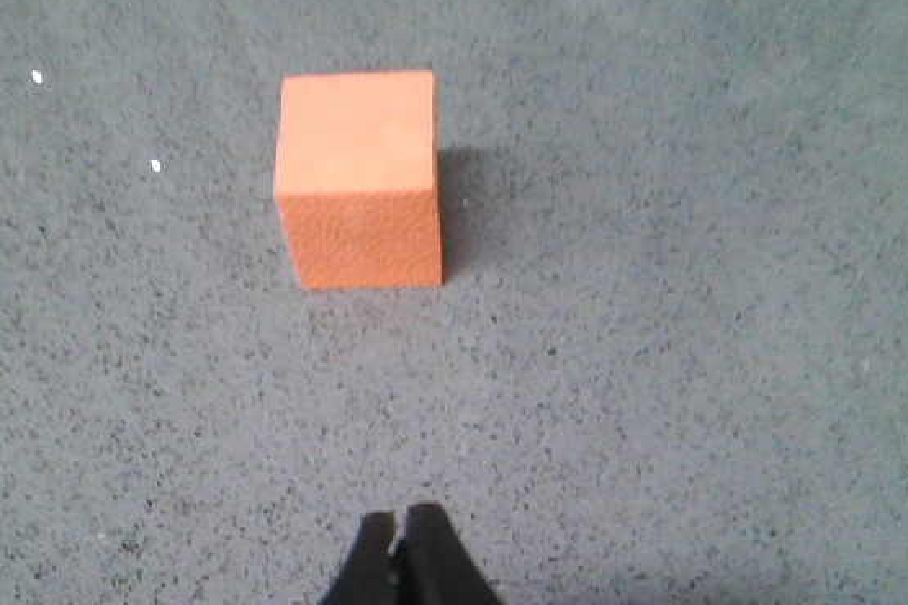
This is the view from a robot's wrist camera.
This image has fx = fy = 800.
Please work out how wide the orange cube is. 57 millimetres
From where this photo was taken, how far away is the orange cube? 288 millimetres
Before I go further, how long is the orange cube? 83 millimetres
